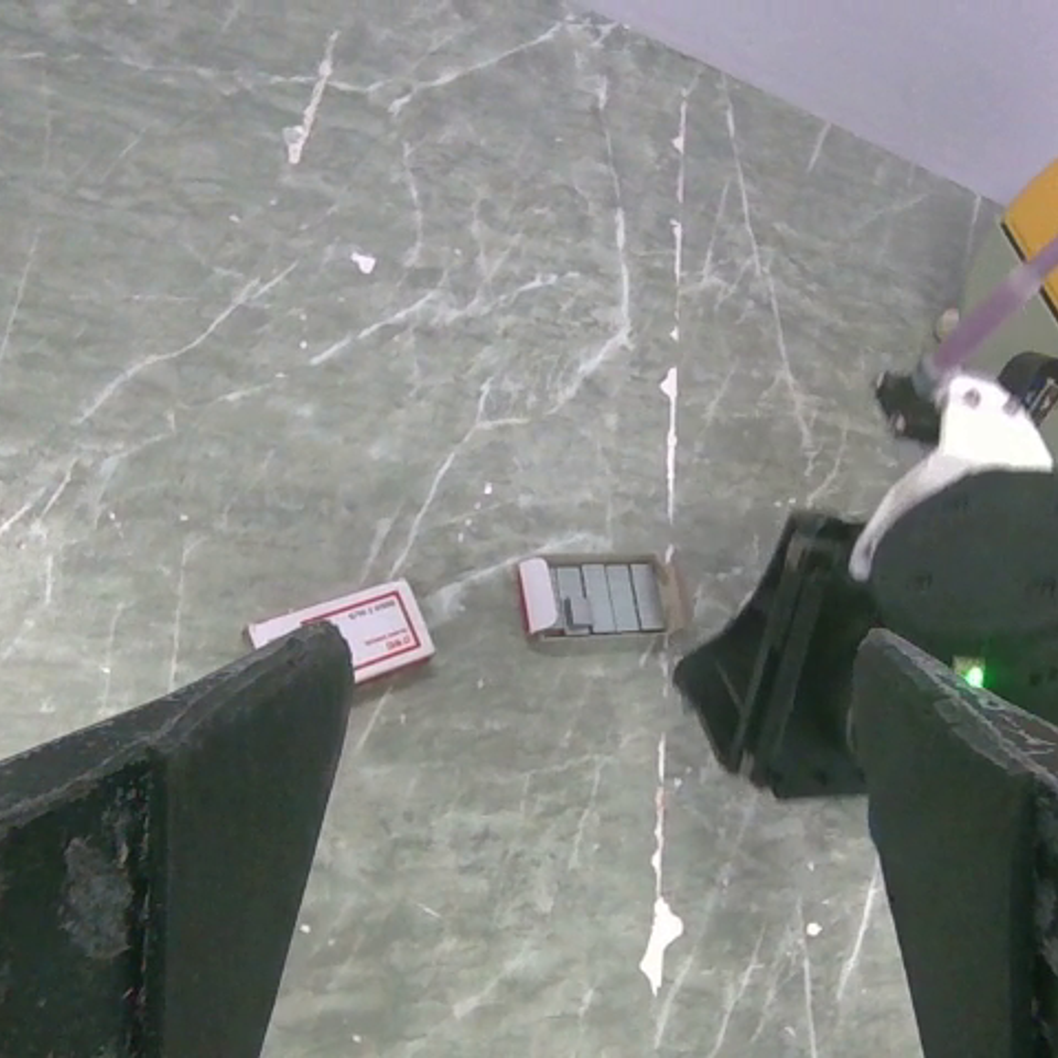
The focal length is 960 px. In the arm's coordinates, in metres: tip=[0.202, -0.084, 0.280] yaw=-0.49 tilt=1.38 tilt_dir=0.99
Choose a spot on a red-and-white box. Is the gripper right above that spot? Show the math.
Red-and-white box: pixel (375, 616)
Going straight down, the gripper lands at: (297, 860)
Error right in the picture: about 0.013 m
Error up in the picture: about 0.099 m
Picture right, in the arm's axes = (cos(yaw), sin(yaw)) = (cos(-0.49), sin(-0.49)) = (0.882, -0.471)
Picture up, in the arm's axes = (-sin(yaw), cos(yaw)) = (0.471, 0.882)
Move = error right * picture right + error up * picture up = 0.013 * (0.882, -0.471) + 0.099 * (0.471, 0.882) = (0.058, 0.081) m
Goal = tip + move = (0.202, -0.084) + (0.058, 0.081) = (0.260, -0.003) m
Length of the move = sqrt(0.058^2 + 0.081^2) = 0.100 m
Lined up (within 0.02 m)? 0.100 >= 0.02, so no
